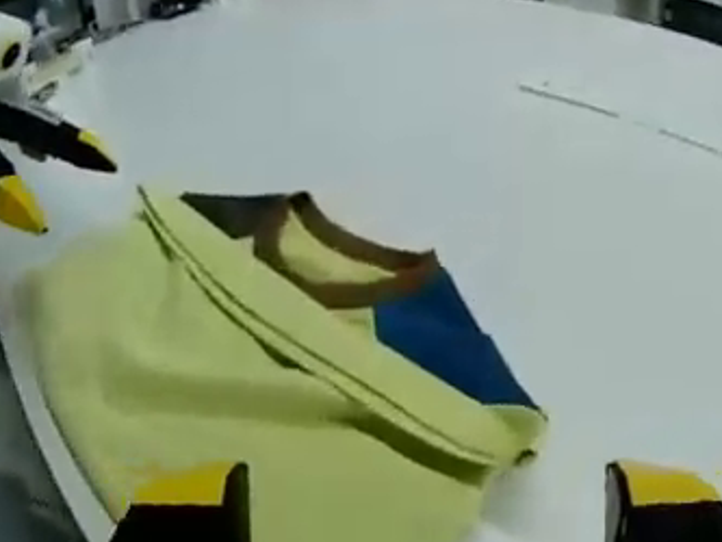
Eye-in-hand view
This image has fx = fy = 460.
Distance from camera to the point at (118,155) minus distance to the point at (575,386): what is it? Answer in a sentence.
With the point at (575,386) set to zero depth, the point at (118,155) sits at 30 cm.

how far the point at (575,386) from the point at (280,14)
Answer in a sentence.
Taking depth into account, the point at (575,386) and the point at (280,14) are 112 cm apart.

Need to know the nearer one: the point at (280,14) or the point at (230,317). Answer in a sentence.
Looking at the point at (280,14) and the point at (230,317), what sits nearer the lens is the point at (230,317).

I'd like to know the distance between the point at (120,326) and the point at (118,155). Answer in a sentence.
The real-world distance between the point at (120,326) and the point at (118,155) is approximately 33 cm.

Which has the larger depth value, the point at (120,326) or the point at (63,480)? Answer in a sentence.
In terms of distance to the camera, between the point at (120,326) and the point at (63,480) the larger belongs to the point at (120,326).

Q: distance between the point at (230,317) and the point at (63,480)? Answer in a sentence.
Between the point at (230,317) and the point at (63,480), the distance is 15 cm.

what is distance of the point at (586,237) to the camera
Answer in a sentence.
From the viewpoint of this photo, the point at (586,237) is 29 cm away.

